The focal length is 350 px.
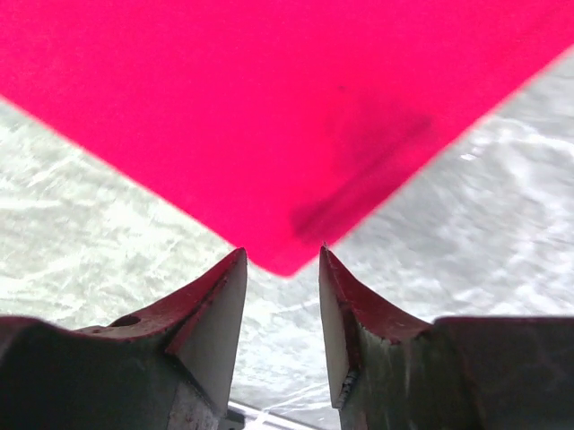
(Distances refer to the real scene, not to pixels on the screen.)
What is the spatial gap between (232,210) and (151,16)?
9.4 cm

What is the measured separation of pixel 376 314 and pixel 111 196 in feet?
0.487

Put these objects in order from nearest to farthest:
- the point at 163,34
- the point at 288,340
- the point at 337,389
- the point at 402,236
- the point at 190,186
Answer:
the point at 337,389, the point at 163,34, the point at 190,186, the point at 402,236, the point at 288,340

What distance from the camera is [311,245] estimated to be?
206 millimetres

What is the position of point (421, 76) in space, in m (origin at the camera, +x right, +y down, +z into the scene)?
(0.055, -0.058, 0.150)

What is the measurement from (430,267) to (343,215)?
0.260 feet

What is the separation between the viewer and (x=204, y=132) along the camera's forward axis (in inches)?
6.16

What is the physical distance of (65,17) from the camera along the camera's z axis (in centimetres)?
12.5

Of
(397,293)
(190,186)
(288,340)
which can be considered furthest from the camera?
(288,340)

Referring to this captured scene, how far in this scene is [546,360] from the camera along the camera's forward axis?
0.031 meters

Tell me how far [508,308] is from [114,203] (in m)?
0.281

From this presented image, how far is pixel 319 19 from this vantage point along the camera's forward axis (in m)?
0.132

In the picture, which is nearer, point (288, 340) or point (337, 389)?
point (337, 389)

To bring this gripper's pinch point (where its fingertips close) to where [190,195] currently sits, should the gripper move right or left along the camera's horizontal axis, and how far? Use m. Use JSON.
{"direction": "left", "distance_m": 0.047}

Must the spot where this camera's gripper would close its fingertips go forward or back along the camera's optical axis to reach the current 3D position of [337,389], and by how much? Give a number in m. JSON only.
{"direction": "back", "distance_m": 0.063}

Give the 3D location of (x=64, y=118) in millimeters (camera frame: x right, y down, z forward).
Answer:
(-97, -40, 147)

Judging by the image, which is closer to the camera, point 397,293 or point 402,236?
point 402,236

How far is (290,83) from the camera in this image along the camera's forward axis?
14.6 centimetres

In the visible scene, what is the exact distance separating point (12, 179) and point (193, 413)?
153 mm

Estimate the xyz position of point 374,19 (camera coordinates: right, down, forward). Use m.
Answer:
(0.031, -0.074, 0.134)

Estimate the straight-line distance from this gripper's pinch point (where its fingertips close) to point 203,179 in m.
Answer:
0.057

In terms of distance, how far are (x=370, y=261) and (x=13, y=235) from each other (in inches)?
7.90

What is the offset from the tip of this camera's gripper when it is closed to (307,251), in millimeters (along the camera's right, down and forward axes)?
(13, 4, 59)

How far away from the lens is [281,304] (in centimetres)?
23.9

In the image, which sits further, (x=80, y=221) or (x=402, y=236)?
(x=402, y=236)

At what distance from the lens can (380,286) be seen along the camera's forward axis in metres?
0.236

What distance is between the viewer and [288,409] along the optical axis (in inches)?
13.56
